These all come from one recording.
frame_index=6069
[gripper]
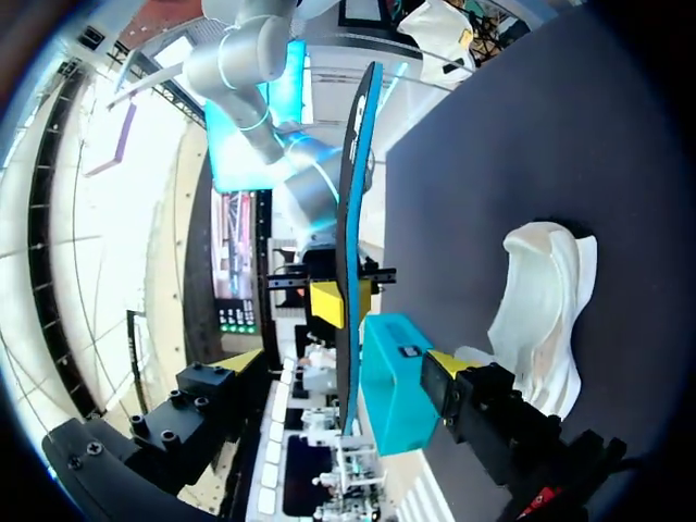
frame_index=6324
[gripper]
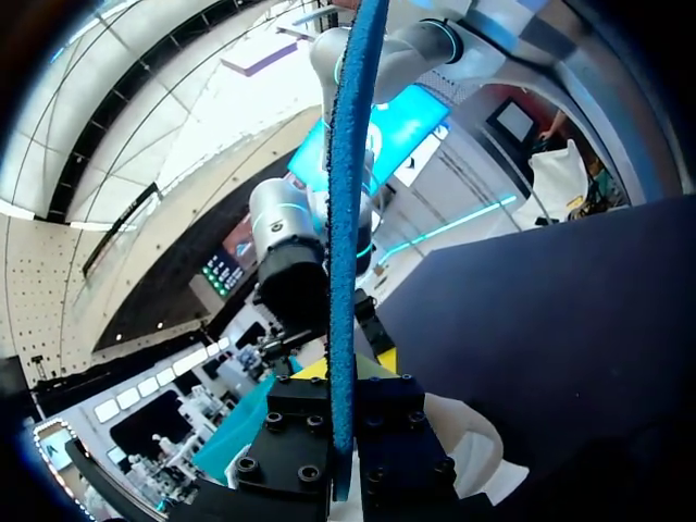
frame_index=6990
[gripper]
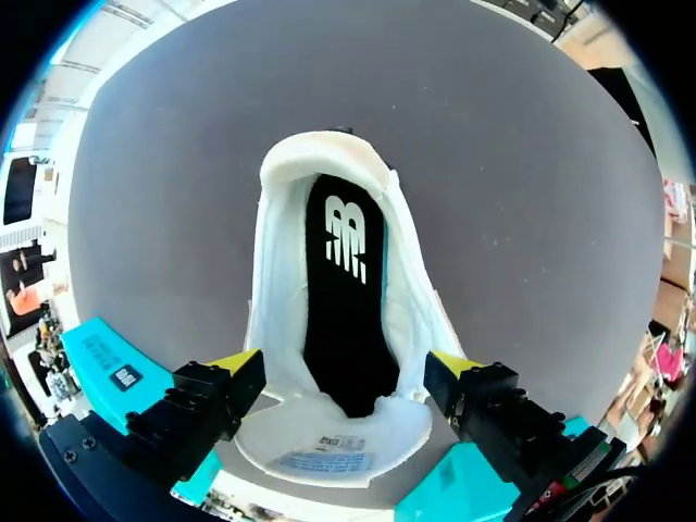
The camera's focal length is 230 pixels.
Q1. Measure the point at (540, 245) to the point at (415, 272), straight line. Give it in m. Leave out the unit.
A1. 0.18

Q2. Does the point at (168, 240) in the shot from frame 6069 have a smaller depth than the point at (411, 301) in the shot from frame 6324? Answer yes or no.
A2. No.

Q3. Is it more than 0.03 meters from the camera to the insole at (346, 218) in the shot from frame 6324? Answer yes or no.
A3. Yes.

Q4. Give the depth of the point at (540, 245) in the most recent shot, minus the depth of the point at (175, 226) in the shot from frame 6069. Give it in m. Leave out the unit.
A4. -4.17

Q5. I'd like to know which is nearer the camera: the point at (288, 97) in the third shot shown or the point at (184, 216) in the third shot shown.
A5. point at (288, 97) in the third shot shown

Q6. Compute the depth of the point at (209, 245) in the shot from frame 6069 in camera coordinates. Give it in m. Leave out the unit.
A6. 5.94

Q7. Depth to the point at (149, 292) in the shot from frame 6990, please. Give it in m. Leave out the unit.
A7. 0.24

